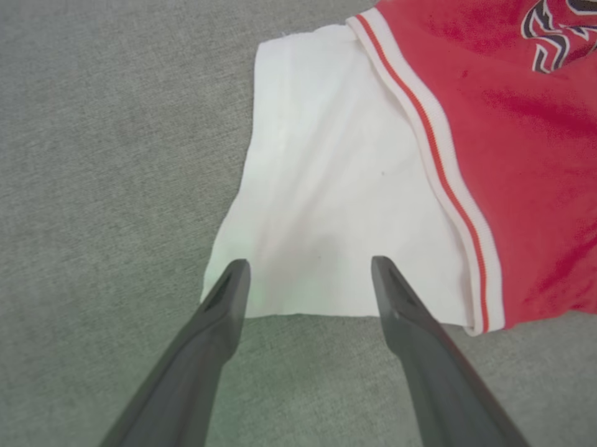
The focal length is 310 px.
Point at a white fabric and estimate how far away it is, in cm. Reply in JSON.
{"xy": [334, 205], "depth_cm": 14.7}
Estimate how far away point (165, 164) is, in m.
0.15
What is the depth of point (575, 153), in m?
0.16
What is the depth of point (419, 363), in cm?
7.1
